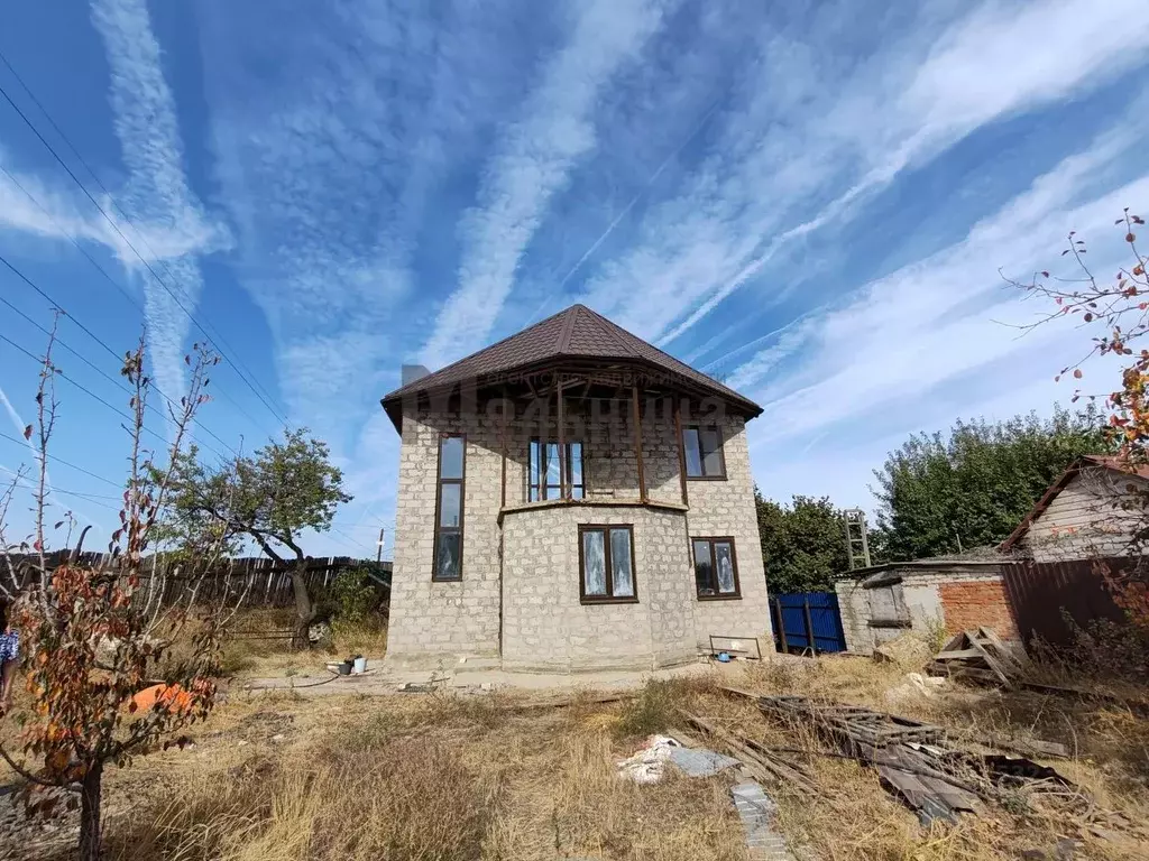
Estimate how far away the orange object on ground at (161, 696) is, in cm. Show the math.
Edge pixels: (131, 698), (191, 697)
True size ≈ 34.3 cm
Size in the image = √((191 - 131)² + (698 - 697)²) = 60 px
Focal length ≈ 550 px
Depth = focal length × true size / size in the image = 550 × 34.3 / 60 = 314.4 cm
